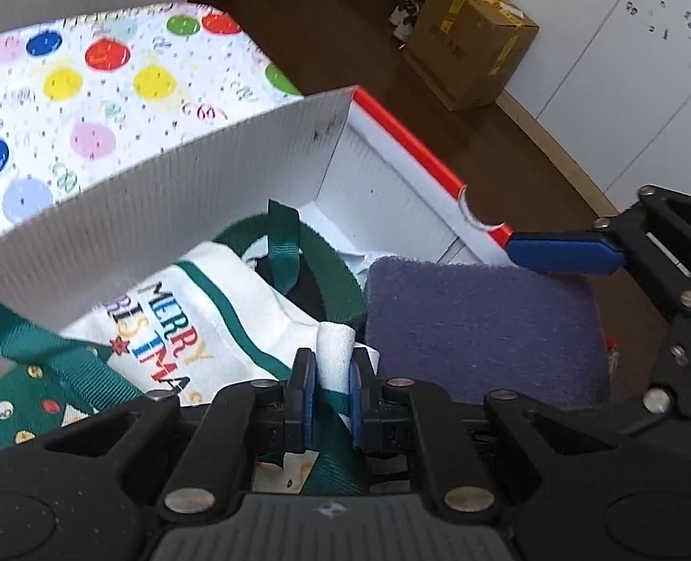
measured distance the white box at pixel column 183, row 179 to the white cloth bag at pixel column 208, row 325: 8.0 cm
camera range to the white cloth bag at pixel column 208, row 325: 16.9 cm
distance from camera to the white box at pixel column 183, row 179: 21.0 cm
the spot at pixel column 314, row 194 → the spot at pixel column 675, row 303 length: 24.4 cm
